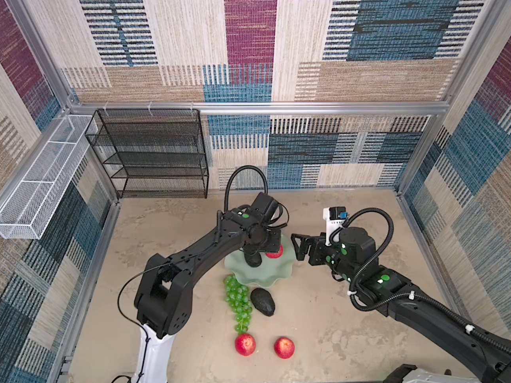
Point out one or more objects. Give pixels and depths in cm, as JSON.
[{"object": "dark avocado near bowl", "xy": [262, 299], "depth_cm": 88.5}]
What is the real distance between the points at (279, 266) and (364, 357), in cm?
35.3
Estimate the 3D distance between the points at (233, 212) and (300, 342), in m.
0.439
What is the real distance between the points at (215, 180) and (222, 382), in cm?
73.7
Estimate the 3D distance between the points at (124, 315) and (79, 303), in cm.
59.6
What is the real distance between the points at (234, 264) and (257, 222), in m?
0.331
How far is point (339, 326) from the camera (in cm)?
88.4
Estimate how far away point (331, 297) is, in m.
0.940
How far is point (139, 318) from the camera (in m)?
0.560
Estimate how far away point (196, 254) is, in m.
0.566
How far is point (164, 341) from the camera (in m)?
0.553
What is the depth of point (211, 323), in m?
0.896
